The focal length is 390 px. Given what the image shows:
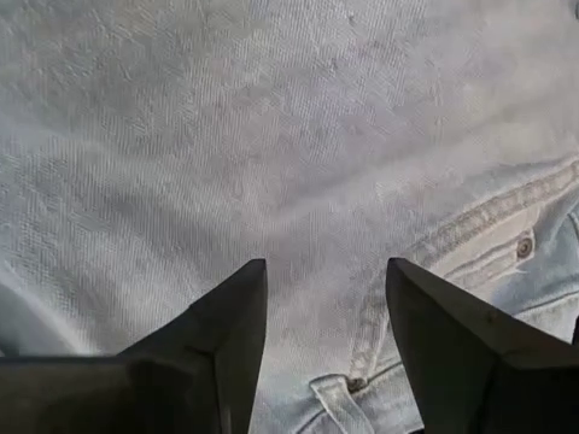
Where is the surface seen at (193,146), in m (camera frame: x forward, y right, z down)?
(0.116, -0.028, -0.021)

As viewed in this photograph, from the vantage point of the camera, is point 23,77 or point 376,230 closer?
point 23,77

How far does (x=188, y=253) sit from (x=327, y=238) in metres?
0.049

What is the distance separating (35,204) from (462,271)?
15.8 centimetres

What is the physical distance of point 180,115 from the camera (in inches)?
4.41

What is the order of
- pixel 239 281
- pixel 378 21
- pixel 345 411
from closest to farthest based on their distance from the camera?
pixel 239 281, pixel 378 21, pixel 345 411

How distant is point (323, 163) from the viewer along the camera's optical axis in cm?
13.2

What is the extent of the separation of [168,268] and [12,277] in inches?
1.69

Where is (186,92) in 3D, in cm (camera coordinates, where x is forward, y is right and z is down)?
(11.0, -2.9, -3.5)

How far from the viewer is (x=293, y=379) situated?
6.29 inches

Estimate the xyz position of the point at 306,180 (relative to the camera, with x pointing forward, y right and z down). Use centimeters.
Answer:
(13.2, 0.6, -1.2)

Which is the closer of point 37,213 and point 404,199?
point 37,213

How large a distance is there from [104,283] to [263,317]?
5.7 cm

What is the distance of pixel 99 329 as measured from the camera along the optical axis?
0.124m

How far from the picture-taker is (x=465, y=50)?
131 mm

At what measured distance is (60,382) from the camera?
0.112 ft

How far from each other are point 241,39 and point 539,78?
11.1cm

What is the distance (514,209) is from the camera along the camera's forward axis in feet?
0.530

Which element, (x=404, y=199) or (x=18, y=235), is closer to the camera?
(x=18, y=235)

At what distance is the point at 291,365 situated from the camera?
0.157 meters

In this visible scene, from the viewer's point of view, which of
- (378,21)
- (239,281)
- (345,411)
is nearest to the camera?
(239,281)

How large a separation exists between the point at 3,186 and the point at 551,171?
19.4cm

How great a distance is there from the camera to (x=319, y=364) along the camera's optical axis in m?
0.162
